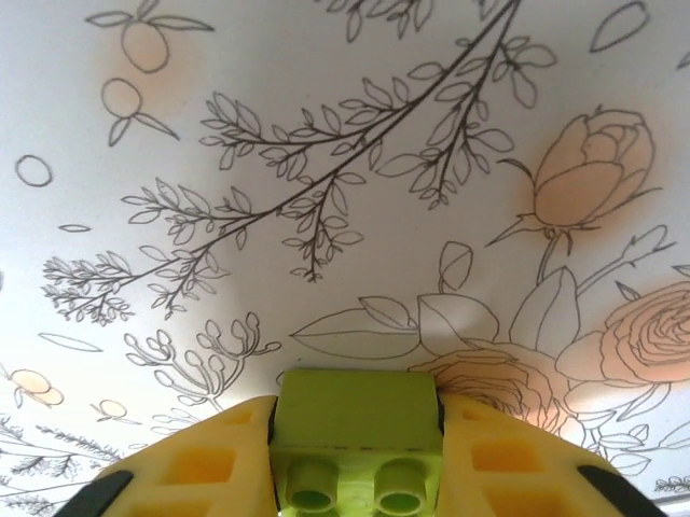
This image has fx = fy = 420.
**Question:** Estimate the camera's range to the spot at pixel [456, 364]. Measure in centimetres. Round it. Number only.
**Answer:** 9

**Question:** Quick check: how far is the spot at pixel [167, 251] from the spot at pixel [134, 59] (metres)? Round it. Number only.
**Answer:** 0.03

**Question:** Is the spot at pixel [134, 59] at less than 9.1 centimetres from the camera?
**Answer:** Yes.

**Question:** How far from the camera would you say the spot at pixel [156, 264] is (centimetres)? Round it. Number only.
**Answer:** 8

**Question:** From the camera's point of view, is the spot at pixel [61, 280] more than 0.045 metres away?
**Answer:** Yes.

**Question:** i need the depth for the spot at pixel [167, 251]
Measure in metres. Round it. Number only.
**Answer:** 0.08

